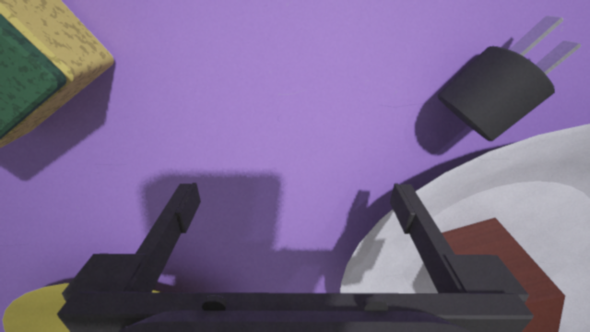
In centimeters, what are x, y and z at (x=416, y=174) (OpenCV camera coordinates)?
(6.3, 0.5, 13.9)

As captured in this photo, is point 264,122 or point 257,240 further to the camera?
point 257,240

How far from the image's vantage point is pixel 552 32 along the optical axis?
10.3cm

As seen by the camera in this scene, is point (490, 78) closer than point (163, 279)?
Yes

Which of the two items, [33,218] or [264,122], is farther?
[33,218]

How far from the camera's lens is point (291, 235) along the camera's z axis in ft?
0.534

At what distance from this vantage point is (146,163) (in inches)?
5.26

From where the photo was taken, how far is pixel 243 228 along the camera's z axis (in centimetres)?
15.9

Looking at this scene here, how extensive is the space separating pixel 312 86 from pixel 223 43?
0.039m

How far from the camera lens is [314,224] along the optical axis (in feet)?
0.518

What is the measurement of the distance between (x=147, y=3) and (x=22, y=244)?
170 mm

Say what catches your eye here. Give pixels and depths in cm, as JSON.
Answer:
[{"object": "plate", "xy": [512, 194], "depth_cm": 14.2}, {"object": "block", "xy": [520, 266], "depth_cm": 12.7}, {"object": "charger", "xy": [505, 82], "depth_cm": 8.9}]

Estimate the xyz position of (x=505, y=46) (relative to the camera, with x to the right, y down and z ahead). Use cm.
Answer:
(8.3, -4.7, 10.6)

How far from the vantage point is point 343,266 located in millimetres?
179

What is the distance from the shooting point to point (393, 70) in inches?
4.34

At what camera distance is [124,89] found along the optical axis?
11.3 cm

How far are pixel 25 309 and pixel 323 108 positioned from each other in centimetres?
22.7
